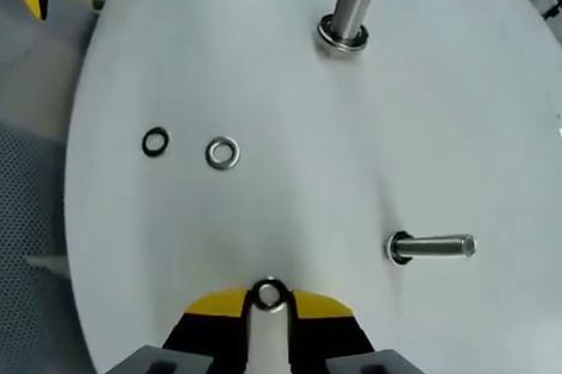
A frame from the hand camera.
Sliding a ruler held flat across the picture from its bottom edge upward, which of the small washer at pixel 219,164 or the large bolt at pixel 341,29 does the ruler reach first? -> the small washer
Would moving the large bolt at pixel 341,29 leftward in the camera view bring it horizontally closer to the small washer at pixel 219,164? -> yes
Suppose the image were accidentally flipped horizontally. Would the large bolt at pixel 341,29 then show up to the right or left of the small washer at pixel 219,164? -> left
